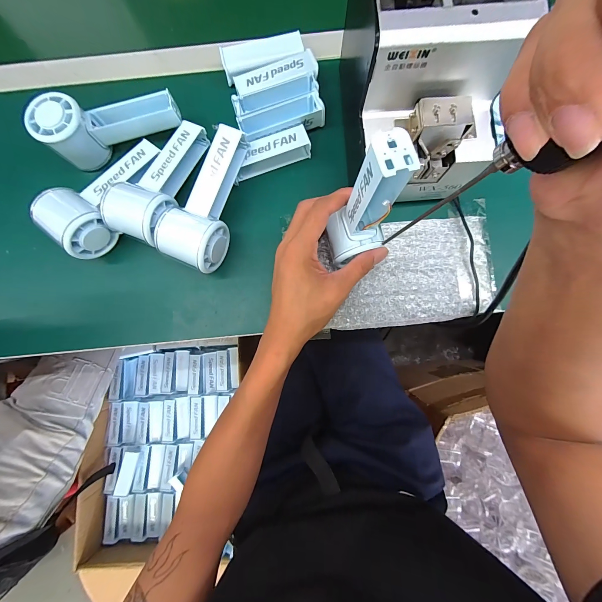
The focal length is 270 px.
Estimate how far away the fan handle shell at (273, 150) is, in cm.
32.8
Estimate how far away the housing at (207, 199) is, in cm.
29.7
